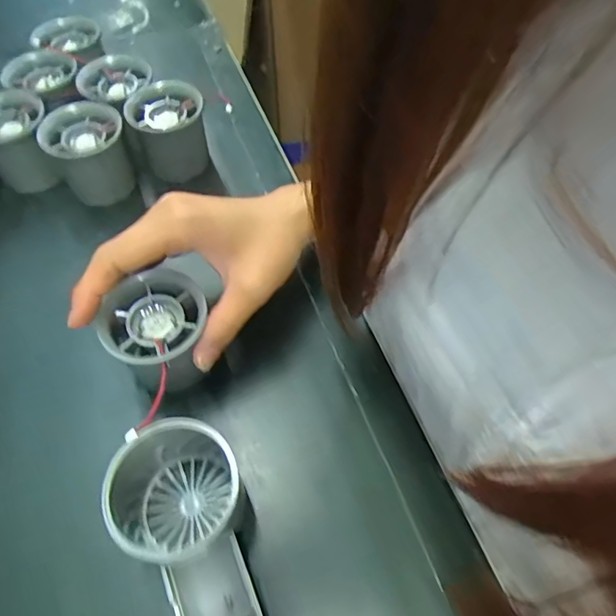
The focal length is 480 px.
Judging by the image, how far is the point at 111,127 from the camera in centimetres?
34.0

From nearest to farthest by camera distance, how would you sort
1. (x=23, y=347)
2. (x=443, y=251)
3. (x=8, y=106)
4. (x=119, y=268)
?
(x=443, y=251) < (x=119, y=268) < (x=8, y=106) < (x=23, y=347)

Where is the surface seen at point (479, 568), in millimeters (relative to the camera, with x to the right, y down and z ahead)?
(83, 126, 229)

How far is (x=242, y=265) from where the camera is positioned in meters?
0.247

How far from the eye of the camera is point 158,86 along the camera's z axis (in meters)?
0.357

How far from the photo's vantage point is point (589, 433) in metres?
0.135

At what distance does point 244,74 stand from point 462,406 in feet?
1.371

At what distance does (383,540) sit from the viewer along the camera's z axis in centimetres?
36.1

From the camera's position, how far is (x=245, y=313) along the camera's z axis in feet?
0.824

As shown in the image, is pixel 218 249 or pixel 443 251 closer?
pixel 443 251

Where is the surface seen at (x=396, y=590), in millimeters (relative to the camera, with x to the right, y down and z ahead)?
(63, 201, 338)

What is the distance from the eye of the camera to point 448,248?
0.160m

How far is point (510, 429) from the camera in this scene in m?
0.164

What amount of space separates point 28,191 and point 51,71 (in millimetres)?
101

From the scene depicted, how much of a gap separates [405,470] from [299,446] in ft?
0.431

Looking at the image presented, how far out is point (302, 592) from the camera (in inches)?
13.60

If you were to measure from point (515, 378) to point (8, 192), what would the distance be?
0.375 m

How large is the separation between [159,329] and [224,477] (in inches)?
3.39

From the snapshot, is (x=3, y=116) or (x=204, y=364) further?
(x=3, y=116)

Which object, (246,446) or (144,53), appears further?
(144,53)

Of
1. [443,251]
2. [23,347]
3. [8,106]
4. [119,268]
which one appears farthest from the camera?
[23,347]

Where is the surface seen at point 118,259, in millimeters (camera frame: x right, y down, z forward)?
(-90, -23, 225)

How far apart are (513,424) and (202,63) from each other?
0.542m
